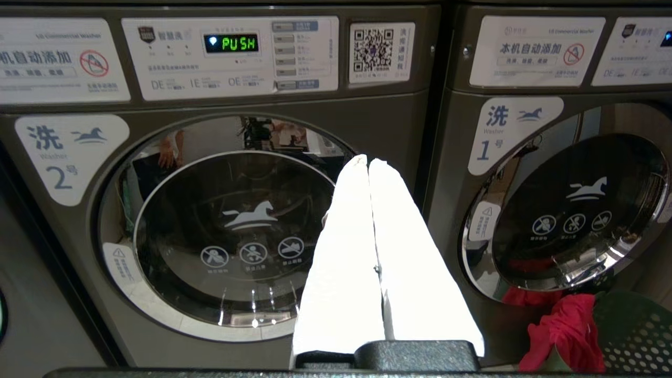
How far does the camera sit from the spot at column 202, row 260?
Answer:
approximately 69.4 cm
How far does the camera sit from the spot at column 619, row 348?
Answer:
approximately 101.0 cm
How far does the camera sit from the dark perforated laundry basket seen at column 635, row 331?
Answer:
approximately 96.7 cm
How far does the camera sit from the spot at column 94, row 77?
Answer:
approximately 47.0 cm
How far does the camera sit from the spot at column 420, row 83?
Answer:
approximately 59.0 cm
How far does the camera sit from the spot at column 585, row 205?
Answer:
approximately 77.3 cm
From this vantage point, how far off is the spot at column 31, row 263?
Answer:
approximately 65.8 cm
Determine whether the spot at column 274, row 44 is located at a distance greater than 32 cm from the camera.
Answer:
yep
